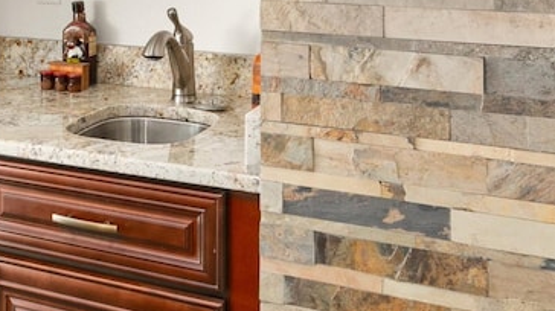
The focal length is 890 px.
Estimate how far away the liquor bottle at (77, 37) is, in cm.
234.6
